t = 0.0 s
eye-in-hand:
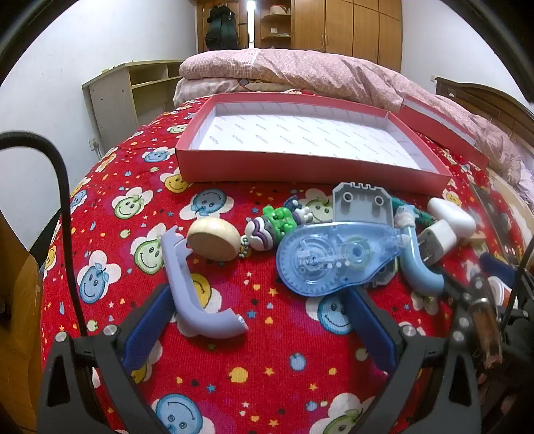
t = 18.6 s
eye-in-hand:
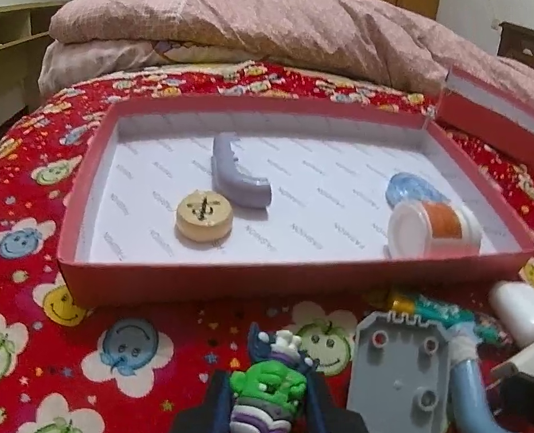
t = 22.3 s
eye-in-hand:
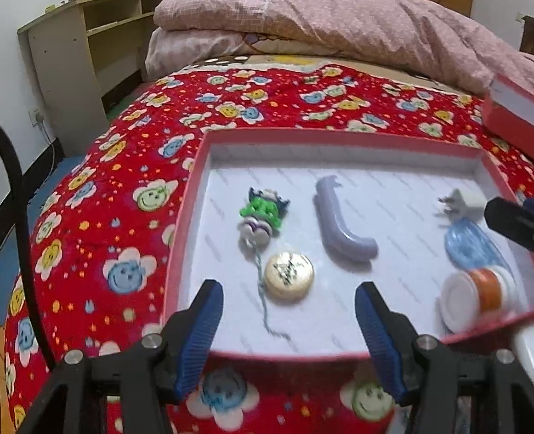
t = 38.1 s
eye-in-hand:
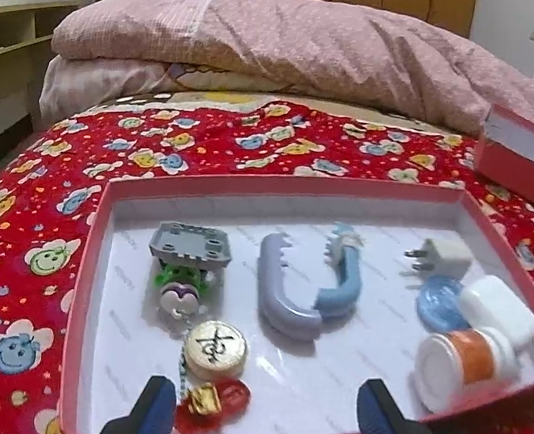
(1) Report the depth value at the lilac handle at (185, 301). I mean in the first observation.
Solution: 93mm
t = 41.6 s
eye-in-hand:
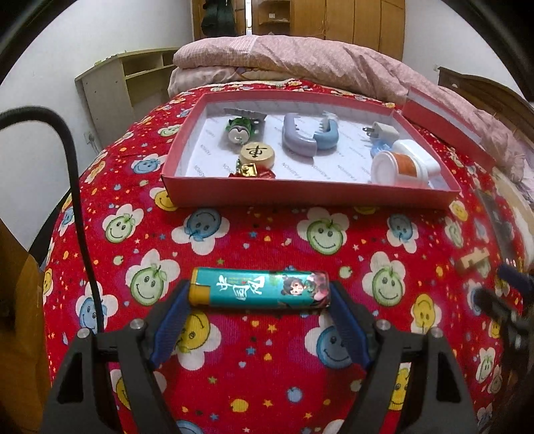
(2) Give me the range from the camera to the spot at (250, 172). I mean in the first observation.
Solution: 154mm
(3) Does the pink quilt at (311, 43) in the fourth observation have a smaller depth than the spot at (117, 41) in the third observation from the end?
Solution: yes
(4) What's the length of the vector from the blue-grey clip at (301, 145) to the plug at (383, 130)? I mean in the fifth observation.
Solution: 114mm
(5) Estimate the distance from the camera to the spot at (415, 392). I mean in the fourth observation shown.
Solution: 177mm
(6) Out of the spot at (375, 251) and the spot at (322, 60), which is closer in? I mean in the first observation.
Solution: the spot at (375, 251)
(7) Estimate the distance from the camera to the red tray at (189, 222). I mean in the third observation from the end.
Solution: 185mm
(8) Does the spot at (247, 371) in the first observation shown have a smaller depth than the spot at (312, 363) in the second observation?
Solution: yes
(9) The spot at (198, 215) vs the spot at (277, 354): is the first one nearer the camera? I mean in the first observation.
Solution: no
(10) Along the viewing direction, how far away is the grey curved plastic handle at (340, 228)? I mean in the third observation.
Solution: 183mm
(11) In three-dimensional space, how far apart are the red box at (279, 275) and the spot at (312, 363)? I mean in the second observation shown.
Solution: 42mm
